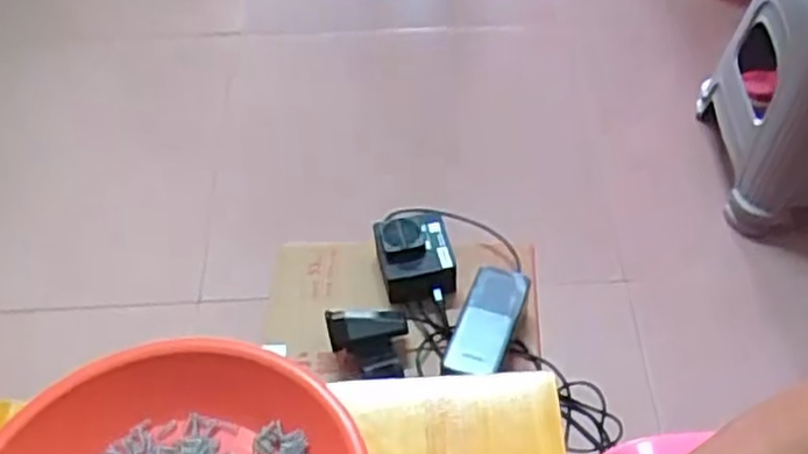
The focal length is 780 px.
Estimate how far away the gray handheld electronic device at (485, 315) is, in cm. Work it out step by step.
Edge pixels: (507, 269), (468, 375)
Physical size ≈ 10.6 cm
Apparent size = √((507 - 468)² + (375 - 269)²) = 113 px
Distance = focal length · physical size / apparent size = 780 · 10.6 / 113 = 73.2 cm
